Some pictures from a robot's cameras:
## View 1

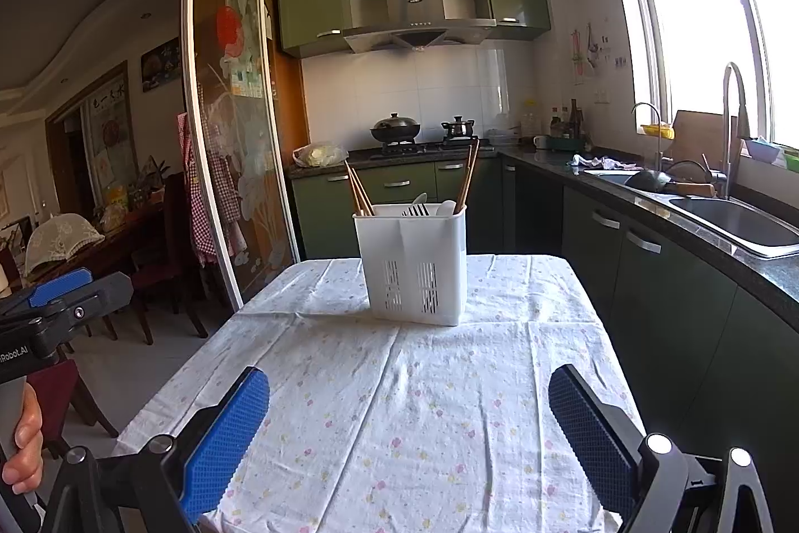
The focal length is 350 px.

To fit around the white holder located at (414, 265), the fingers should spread 14.4 cm.
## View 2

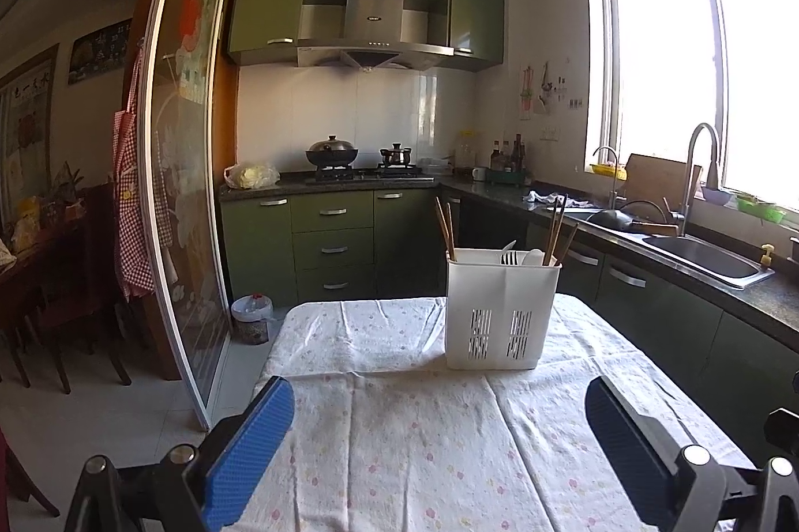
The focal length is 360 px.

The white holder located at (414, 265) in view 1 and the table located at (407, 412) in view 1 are 19.1 cm apart.
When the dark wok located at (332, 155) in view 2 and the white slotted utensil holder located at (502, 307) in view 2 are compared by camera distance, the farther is the dark wok.
